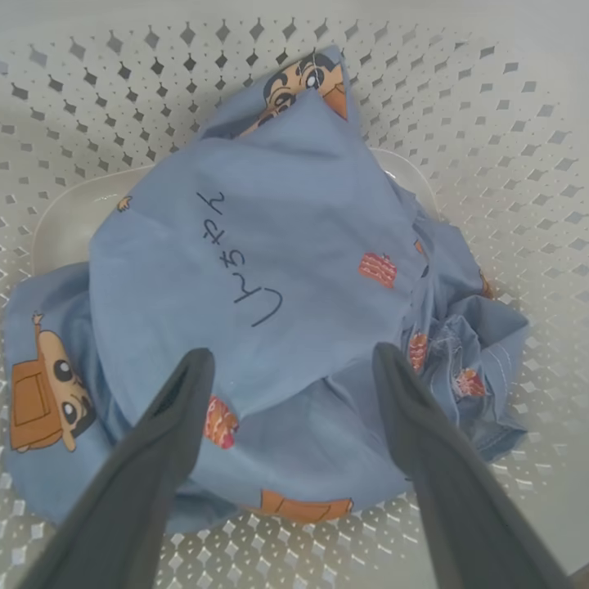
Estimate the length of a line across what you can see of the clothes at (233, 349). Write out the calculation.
Physical span ~ 14.4 cm
Opposite edges: (126, 196), (347, 513)
Span in pixels = sqrt((347 - 126)**2 + (513 - 196)**2) = 386 px
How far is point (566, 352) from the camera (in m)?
0.194
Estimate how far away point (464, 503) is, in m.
0.063
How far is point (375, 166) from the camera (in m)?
0.176
